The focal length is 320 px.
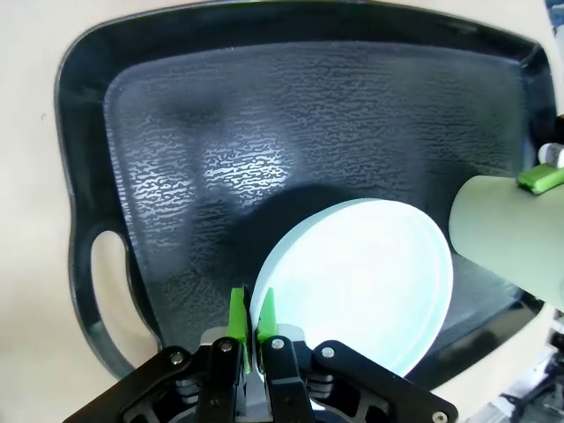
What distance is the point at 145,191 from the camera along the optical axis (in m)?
0.160

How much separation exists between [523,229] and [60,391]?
1.064 feet

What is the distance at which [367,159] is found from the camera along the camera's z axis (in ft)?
0.621

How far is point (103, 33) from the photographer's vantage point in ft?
0.381

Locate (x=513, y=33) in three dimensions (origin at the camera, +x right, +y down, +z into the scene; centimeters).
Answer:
(20.3, -15.7, 18.4)

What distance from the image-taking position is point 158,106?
0.153 metres

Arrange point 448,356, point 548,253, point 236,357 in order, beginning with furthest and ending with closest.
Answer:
point 448,356 > point 548,253 > point 236,357

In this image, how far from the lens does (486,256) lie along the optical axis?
18.4 cm

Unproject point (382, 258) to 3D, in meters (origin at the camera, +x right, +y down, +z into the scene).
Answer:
(0.061, 0.023, 0.175)

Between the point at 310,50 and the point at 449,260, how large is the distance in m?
0.148

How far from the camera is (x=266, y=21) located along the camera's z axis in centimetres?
14.6

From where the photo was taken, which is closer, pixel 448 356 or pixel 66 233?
pixel 66 233

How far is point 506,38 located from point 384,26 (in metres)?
0.133

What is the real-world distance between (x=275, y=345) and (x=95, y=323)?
9.3cm

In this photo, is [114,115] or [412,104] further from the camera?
[412,104]

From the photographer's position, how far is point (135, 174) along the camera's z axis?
6.17 inches

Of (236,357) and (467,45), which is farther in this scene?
(467,45)

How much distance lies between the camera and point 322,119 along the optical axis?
0.177 m

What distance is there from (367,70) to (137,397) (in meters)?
0.203

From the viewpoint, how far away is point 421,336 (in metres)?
0.180

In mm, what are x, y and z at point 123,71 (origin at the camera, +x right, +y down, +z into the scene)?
(-80, -77, 144)

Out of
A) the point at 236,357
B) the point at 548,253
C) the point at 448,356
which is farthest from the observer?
the point at 448,356

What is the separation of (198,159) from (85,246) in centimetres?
7.3
